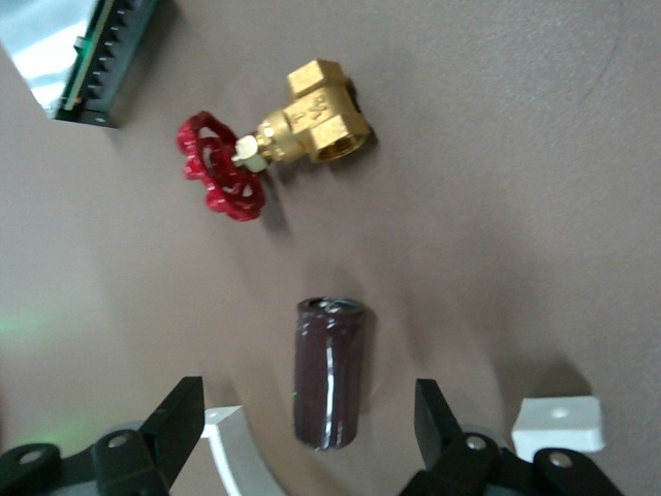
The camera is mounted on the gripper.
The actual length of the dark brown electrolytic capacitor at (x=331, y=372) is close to 6.5 centimeters.
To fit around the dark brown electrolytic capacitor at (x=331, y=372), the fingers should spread 3.0 centimeters.
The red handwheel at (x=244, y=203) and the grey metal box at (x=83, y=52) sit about 12.8 centimeters from each other.
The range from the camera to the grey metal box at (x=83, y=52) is 20.8 centimeters.
